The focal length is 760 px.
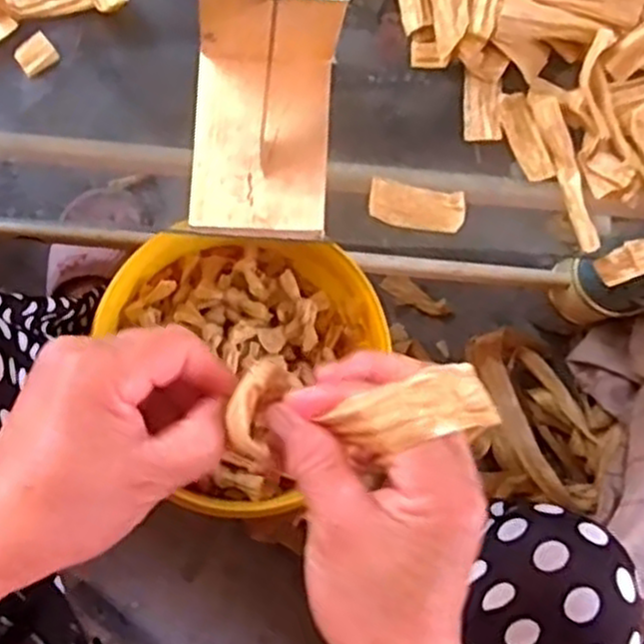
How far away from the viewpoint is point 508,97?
467mm

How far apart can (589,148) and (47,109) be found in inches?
12.64

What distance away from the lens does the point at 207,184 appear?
16.65 inches

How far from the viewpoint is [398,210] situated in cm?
45.0

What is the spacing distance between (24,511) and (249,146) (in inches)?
9.73

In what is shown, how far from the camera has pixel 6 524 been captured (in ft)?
0.850

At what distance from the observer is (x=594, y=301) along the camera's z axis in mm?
797

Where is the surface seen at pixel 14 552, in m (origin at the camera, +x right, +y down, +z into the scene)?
(-0.111, 0.082, 0.261)

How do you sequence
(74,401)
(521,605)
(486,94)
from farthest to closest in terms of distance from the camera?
(486,94) → (521,605) → (74,401)

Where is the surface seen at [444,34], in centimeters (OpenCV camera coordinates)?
(6.9, -17.0, 45.7)

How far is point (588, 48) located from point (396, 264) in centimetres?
36.9

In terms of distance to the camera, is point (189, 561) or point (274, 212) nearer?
point (274, 212)

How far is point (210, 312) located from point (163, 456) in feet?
1.386

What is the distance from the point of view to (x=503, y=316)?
926 millimetres

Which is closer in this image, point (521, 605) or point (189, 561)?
point (521, 605)

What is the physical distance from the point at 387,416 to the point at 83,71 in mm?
293

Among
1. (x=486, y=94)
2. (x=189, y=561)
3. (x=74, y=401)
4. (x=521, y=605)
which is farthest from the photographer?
(x=189, y=561)

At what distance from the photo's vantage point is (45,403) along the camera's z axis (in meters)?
0.268

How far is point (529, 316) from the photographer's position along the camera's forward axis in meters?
0.920

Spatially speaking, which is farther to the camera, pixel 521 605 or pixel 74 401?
pixel 521 605

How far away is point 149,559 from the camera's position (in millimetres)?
828

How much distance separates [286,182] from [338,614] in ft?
0.780

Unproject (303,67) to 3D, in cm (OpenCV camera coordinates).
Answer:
(-1.3, -14.5, 43.1)
